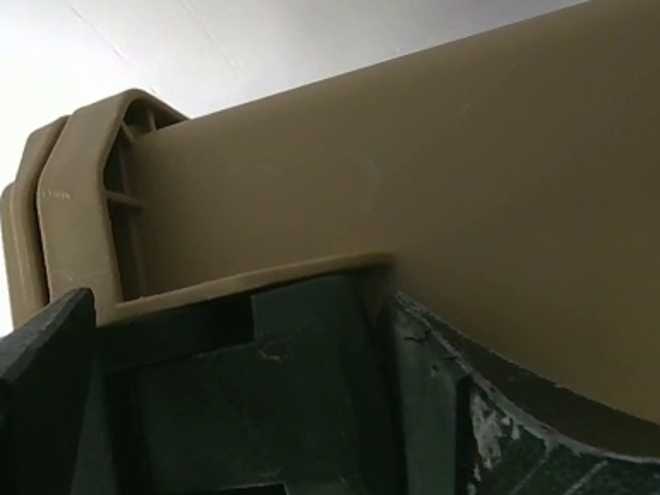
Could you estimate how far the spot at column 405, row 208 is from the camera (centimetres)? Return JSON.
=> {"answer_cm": 17}
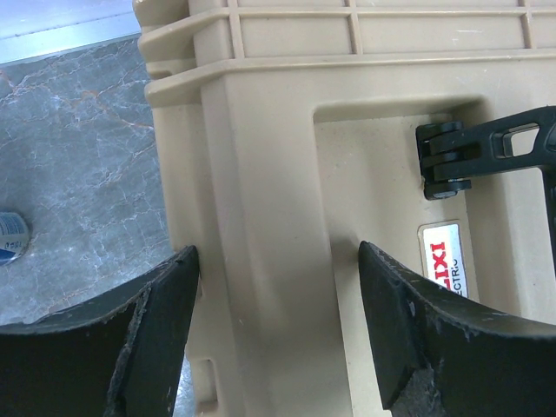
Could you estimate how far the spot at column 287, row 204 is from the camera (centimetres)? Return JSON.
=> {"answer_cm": 14}
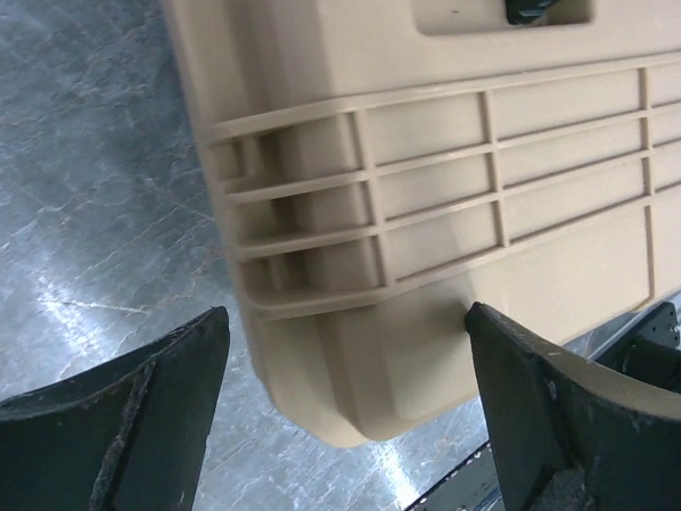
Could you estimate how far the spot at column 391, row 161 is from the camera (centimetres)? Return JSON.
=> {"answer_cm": 13}
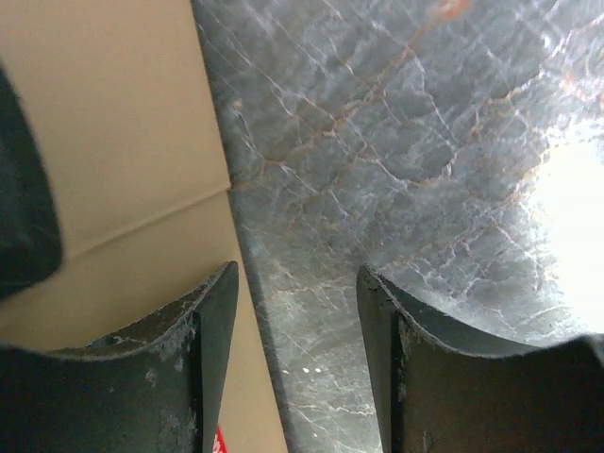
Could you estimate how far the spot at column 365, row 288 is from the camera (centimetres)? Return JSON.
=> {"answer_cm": 13}
